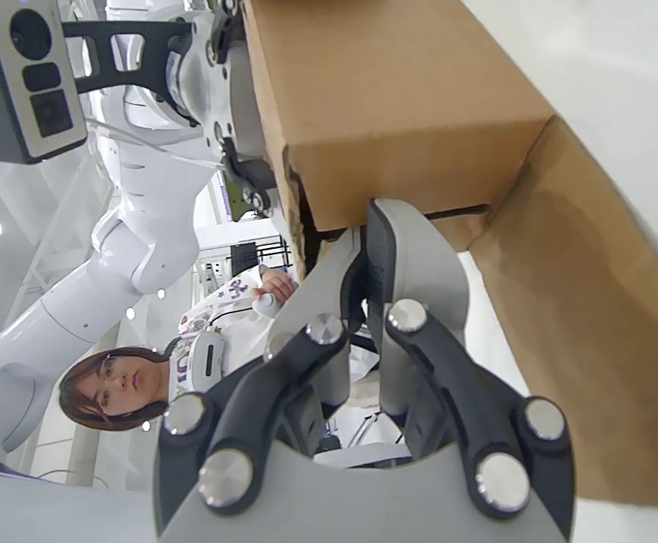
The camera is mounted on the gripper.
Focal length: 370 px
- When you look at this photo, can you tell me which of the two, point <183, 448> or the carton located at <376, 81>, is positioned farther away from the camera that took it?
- It would be the carton located at <376, 81>.
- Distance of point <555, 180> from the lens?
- Close to 4.0 inches.
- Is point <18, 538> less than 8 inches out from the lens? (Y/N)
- N
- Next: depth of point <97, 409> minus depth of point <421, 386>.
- Estimated 33.5 inches.
